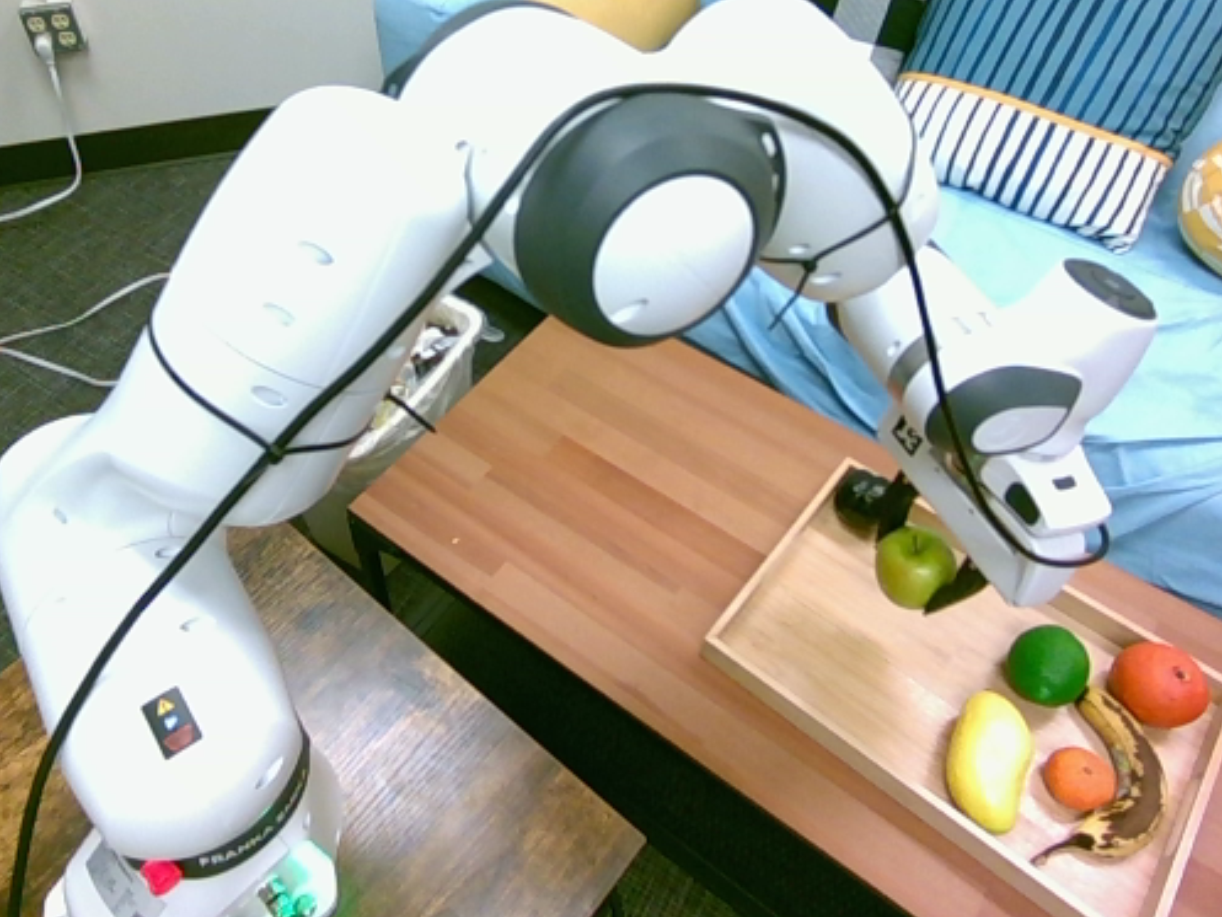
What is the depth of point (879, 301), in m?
0.714
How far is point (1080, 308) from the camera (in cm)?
65.4
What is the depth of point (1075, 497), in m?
0.723
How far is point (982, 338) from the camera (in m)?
0.657
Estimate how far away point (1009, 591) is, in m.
0.763
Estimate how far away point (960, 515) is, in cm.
80.8
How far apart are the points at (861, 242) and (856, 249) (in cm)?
0.5
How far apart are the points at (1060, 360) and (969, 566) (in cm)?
23.4
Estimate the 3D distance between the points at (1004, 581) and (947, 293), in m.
0.249
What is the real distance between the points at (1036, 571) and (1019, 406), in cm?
16.6
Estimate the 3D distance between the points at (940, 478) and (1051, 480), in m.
0.106
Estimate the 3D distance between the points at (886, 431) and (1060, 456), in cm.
17.2
